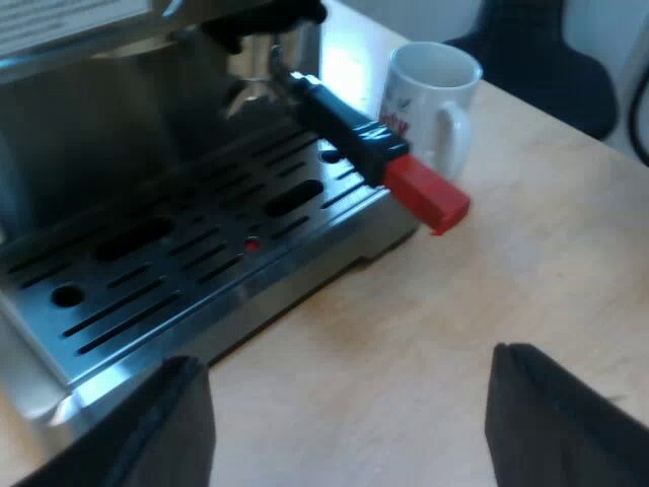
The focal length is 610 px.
Give the range difference of the table @ (507, 284) relative to the spot at (547, 432).
Answer: roughly 40.3 centimetres
I need to know which of the mug @ (430, 90) and the machine @ (183, 254) is farther from the camera.
Answer: the mug
At what distance from the camera does the spot at (591, 20) appear?
Answer: roughly 119.7 centimetres
Find the distance between the spot at (360, 189) and the camera.
Answer: roughly 46.6 centimetres
How far is the spot at (530, 289) from me, looking through this camera?
Answer: roughly 49.3 centimetres
